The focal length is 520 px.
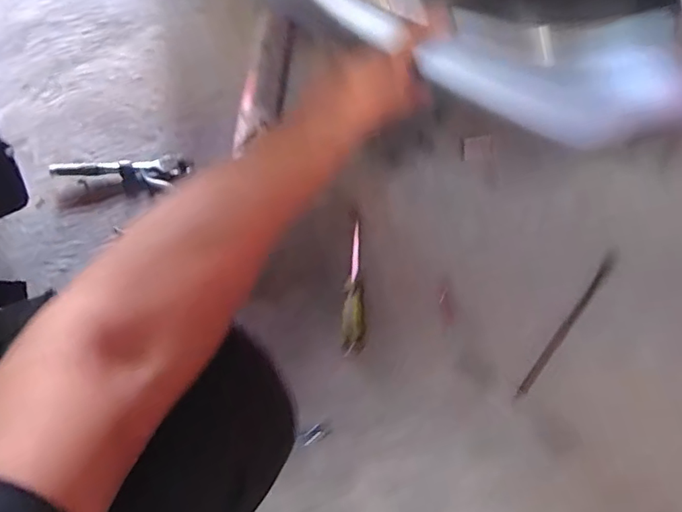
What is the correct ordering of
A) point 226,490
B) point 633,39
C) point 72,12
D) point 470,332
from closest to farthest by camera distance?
1. point 226,490
2. point 633,39
3. point 470,332
4. point 72,12

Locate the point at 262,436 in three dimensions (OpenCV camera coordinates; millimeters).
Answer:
(-57, 131, 384)

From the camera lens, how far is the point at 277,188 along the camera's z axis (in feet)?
1.18

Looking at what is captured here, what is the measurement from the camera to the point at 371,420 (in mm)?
680

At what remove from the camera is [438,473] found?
0.66m

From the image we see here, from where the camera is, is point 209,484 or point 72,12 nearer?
point 209,484

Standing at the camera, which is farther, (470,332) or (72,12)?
(72,12)

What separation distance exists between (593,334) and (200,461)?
64.9 cm

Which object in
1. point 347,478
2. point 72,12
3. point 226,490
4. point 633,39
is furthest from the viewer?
point 72,12

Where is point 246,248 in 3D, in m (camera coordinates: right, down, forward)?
(-0.060, -0.004, 0.335)

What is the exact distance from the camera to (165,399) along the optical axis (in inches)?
11.86

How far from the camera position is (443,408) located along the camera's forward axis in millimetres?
682

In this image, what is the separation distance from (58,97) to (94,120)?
78 millimetres

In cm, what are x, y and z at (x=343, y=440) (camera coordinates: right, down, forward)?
(0.3, 23.4, 66.7)

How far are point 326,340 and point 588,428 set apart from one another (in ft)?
1.21

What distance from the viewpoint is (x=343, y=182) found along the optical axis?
807 mm

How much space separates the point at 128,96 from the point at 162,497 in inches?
27.39

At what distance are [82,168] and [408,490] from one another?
64.3 centimetres

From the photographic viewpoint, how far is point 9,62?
0.88m

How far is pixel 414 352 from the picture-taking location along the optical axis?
2.365 feet

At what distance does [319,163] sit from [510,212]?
448 mm

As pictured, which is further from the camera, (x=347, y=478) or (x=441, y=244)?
(x=441, y=244)

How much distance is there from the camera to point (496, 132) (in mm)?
840
